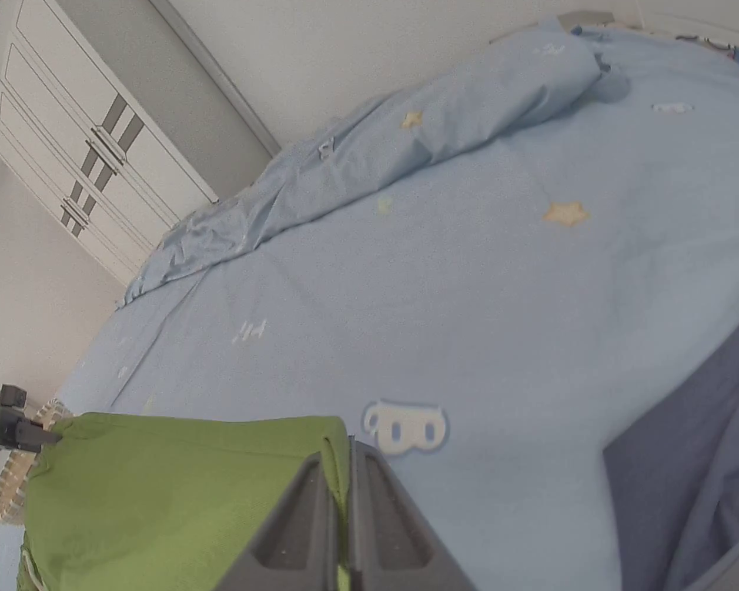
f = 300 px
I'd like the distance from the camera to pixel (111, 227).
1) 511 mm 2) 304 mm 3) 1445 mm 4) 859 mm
3) 1445 mm
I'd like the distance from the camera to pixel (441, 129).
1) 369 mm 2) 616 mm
1) 369 mm
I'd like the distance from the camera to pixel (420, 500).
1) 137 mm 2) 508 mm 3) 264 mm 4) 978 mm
1) 137 mm
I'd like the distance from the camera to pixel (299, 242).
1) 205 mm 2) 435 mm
2) 435 mm
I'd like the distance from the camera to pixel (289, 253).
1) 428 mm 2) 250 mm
1) 428 mm
